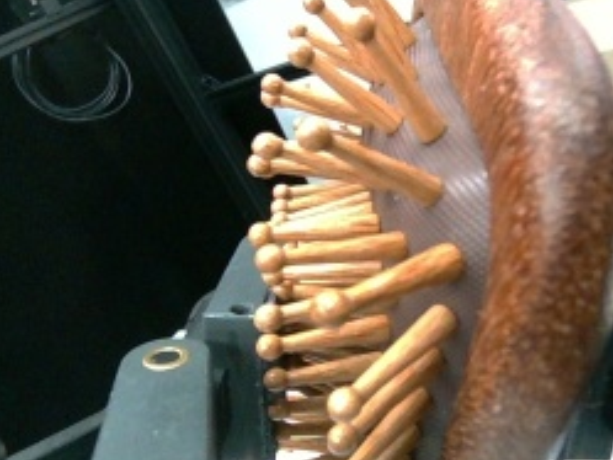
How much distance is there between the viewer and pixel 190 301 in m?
1.569

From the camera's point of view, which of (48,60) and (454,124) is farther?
(48,60)

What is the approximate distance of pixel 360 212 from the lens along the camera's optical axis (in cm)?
9.6

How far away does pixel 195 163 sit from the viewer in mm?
1556

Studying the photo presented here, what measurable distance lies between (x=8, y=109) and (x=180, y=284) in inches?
23.69

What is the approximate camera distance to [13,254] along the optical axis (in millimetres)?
1249

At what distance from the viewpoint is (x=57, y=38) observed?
51.88 inches

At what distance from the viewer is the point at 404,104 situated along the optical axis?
0.079 meters

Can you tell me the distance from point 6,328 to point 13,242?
0.192m

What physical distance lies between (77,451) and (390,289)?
0.151 feet

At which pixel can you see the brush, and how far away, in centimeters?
[528,220], 5.4 centimeters

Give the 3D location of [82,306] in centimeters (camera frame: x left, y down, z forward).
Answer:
(54.5, 18.7, 135.0)

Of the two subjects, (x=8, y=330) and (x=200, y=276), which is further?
(x=200, y=276)

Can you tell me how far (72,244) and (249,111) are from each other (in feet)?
1.802

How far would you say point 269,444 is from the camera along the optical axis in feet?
0.284

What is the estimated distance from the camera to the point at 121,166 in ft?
4.672

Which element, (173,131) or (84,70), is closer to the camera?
(84,70)

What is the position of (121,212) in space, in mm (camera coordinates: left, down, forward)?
(474, -44, 1423)
